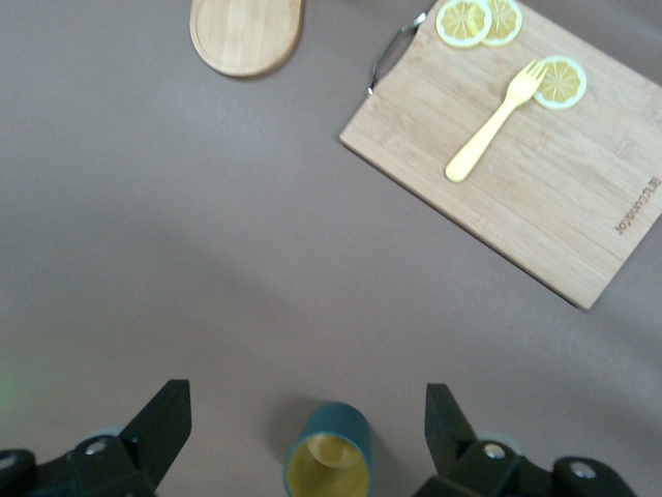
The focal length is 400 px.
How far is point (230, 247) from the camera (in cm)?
48.1
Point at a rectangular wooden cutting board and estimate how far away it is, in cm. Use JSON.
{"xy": [562, 196], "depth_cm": 42.8}
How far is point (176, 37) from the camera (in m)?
0.50
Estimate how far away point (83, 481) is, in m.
0.09
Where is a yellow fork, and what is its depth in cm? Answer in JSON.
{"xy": [524, 83], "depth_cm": 42.7}
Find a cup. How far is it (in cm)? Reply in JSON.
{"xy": [329, 460], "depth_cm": 45.6}
